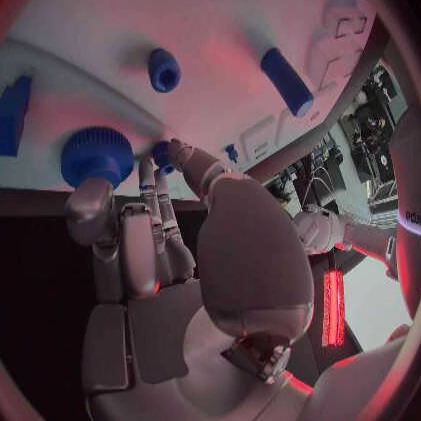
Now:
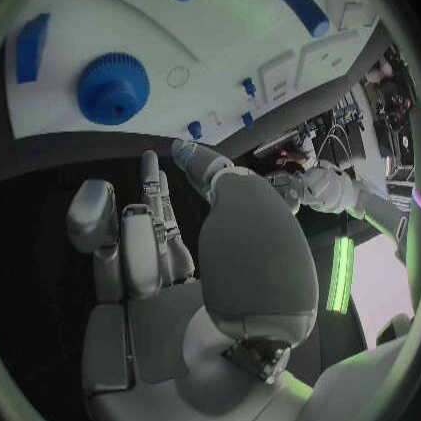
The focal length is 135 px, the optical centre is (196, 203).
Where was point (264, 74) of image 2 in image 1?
[246, 139]
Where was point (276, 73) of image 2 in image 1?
[258, 137]
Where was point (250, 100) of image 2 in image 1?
[233, 164]
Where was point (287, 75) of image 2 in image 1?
[268, 137]
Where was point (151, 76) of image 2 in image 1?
[134, 149]
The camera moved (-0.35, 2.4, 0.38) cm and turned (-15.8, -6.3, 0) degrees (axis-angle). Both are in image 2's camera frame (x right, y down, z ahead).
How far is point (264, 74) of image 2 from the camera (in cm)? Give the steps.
In image 1: (246, 139)
Lens distortion: too large to triangulate
Depth ~ 13.3 cm
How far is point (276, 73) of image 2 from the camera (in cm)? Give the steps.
In image 1: (258, 137)
Lens distortion: too large to triangulate
Depth ~ 13.4 cm
